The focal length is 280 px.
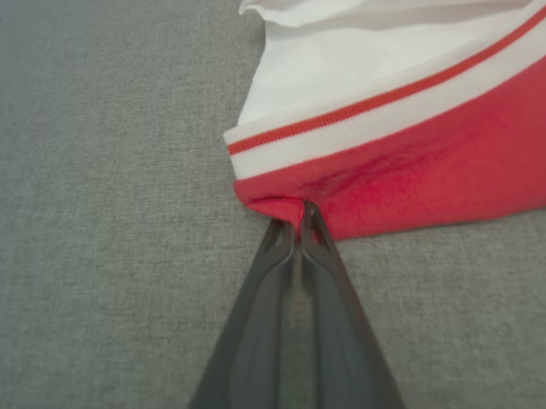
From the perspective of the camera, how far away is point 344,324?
0.199ft

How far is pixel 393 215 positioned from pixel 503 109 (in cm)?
5.8

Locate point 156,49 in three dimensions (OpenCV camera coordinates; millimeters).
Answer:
(-66, -88, 156)

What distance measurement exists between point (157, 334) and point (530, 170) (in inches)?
5.39

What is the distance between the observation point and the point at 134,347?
0.094 metres

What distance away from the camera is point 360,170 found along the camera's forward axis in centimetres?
9.5

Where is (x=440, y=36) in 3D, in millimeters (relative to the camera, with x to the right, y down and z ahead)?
(73, -74, 114)

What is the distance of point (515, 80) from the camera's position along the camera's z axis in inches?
3.69

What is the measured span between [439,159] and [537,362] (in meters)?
0.066

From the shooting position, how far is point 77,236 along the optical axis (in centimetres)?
11.5

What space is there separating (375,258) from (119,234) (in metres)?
0.096

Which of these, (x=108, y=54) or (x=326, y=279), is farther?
(x=108, y=54)

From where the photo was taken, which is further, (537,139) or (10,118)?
(10,118)

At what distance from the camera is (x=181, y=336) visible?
93 mm

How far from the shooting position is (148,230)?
0.358 feet

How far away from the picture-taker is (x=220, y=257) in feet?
0.326

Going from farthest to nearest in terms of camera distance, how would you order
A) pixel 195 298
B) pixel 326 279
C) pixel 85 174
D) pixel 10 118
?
pixel 10 118 > pixel 85 174 > pixel 195 298 > pixel 326 279

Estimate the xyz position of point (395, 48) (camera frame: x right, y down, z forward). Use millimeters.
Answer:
(54, -69, 116)

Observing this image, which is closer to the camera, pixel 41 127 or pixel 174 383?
pixel 174 383

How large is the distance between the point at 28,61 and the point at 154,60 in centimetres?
10.9

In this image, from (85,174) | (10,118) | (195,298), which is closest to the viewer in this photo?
(195,298)

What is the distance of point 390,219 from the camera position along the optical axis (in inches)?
3.60

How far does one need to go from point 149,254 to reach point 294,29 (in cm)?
12.2
